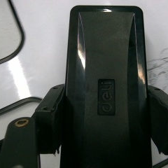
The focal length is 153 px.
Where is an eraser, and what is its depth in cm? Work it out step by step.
Location: (105, 87)
Endpoints: (65, 86), (146, 86)
Size in pixels = 146 - 65 = 81 px
Physical size ~ 4.2 cm
Distance = focal length * physical size / size in pixels = 153 * 4.2 / 81 = 7.9 cm
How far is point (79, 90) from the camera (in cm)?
7.8
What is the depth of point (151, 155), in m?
0.072
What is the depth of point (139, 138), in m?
0.071
